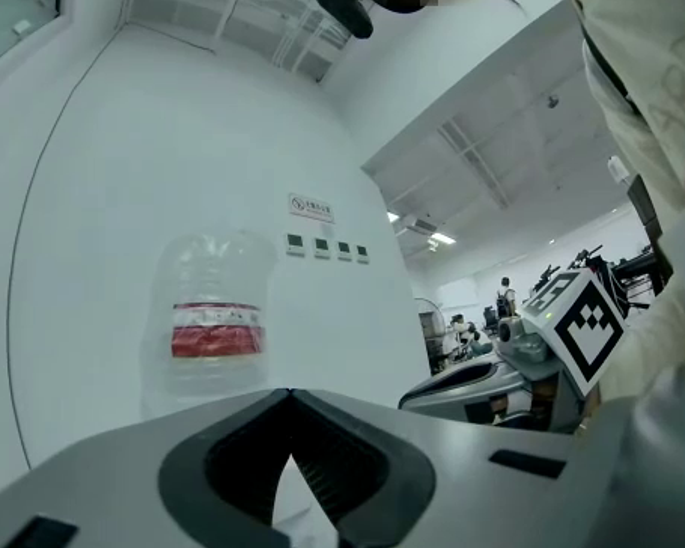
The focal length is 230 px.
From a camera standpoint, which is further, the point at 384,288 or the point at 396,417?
the point at 384,288

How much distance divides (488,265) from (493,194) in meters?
2.029

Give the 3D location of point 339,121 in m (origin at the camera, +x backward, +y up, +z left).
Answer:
(-1.828, 1.365, -0.018)

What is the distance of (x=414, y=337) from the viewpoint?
129.0cm

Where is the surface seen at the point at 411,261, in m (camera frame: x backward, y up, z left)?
(-6.670, 0.373, -2.028)

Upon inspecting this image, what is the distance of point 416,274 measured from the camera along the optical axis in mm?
6610

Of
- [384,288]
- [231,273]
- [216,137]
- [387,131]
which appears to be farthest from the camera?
[387,131]

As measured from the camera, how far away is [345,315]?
0.971m

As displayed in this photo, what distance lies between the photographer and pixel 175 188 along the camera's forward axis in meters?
0.628

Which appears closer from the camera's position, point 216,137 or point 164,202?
point 164,202

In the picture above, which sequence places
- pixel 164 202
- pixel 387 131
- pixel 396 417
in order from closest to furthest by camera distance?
1. pixel 396 417
2. pixel 164 202
3. pixel 387 131

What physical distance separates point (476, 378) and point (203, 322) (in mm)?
418

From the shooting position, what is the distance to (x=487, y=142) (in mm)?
3744

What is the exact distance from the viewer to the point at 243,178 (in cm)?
85.5

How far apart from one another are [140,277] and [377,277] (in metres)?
1.063

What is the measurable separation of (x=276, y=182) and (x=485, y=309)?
720.2 cm

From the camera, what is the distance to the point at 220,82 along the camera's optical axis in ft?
3.274

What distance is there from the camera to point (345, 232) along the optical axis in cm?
119.4

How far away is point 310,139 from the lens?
53.66 inches

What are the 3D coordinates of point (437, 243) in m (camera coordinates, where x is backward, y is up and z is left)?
(-6.197, 0.842, -2.621)

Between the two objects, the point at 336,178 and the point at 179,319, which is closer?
the point at 179,319

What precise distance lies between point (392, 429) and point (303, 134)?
5.239 ft

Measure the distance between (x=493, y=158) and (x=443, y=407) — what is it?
5602mm
